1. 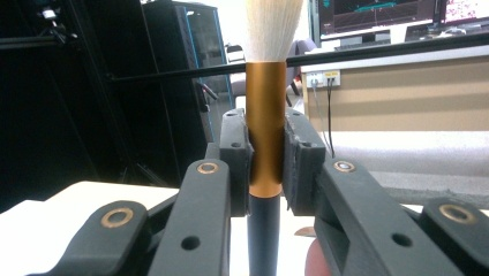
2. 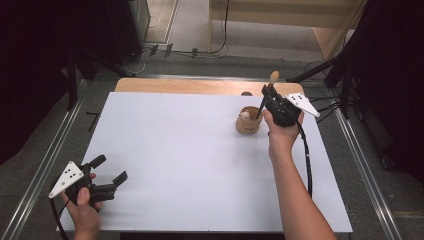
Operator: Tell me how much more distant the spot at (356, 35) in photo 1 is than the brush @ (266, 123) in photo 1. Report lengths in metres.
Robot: 1.48 m
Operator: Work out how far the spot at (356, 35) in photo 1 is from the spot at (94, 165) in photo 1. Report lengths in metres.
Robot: 1.75 m
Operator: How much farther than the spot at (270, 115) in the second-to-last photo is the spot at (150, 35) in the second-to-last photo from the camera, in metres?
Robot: 1.11 m
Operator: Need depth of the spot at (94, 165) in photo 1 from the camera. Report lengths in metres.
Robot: 1.38 m
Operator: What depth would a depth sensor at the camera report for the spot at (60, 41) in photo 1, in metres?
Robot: 1.13 m
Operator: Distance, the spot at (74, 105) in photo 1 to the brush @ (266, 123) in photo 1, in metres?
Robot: 1.47 m
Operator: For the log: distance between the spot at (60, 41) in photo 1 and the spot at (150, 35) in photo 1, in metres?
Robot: 0.39 m
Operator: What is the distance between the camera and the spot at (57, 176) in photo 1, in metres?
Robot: 1.21 m
